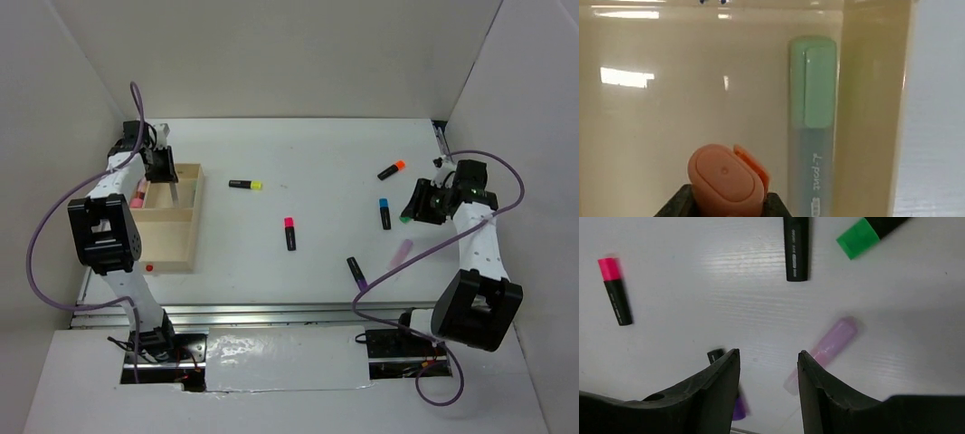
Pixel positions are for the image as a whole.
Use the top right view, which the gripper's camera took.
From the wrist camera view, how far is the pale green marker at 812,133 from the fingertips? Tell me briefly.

Estimated at 8.7 centimeters.

